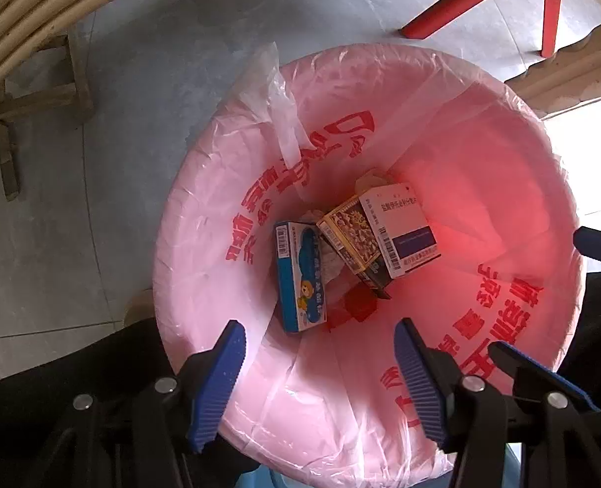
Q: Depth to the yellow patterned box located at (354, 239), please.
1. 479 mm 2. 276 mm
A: 2
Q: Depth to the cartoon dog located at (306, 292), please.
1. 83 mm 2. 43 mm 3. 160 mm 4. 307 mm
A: 4
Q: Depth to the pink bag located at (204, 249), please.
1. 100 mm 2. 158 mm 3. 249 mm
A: 2
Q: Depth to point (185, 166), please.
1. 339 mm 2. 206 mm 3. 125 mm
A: 3
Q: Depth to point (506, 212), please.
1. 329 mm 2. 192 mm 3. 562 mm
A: 2
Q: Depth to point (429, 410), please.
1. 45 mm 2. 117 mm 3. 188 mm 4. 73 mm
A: 4
